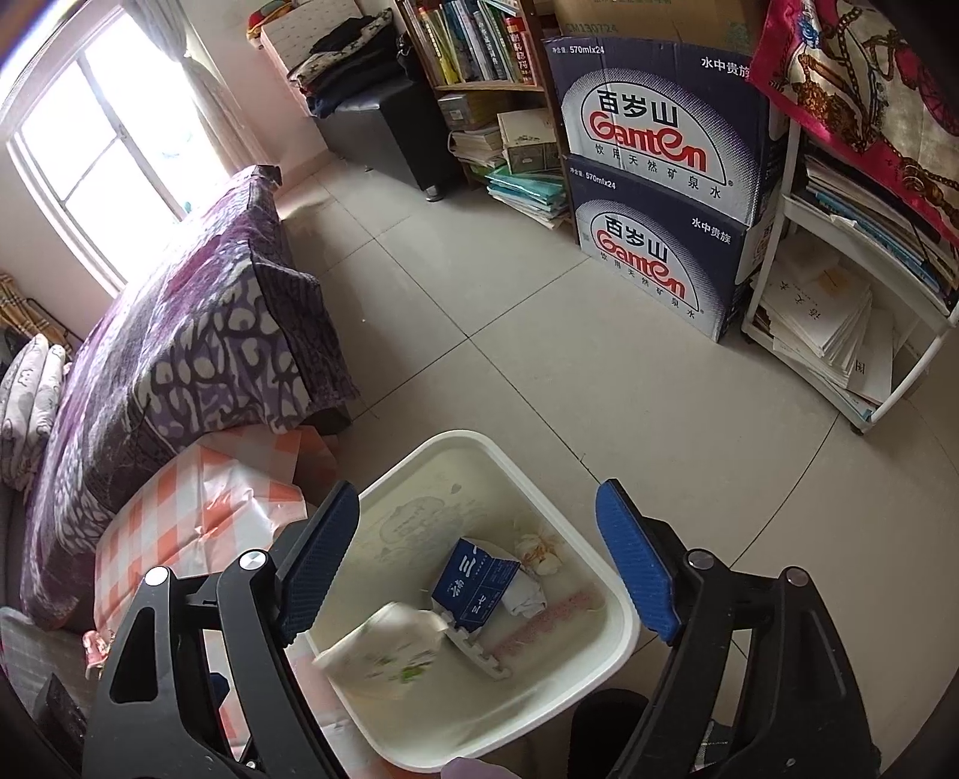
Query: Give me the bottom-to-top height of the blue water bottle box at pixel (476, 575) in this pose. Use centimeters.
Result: about 9.2 cm
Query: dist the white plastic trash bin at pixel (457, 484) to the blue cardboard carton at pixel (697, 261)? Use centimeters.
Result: about 47.3 cm
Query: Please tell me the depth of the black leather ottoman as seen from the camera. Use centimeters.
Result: about 81.0 cm
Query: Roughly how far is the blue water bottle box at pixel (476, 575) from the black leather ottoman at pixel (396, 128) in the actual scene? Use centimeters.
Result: about 105.1 cm
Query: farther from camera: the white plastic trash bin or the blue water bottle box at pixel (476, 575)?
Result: the blue water bottle box
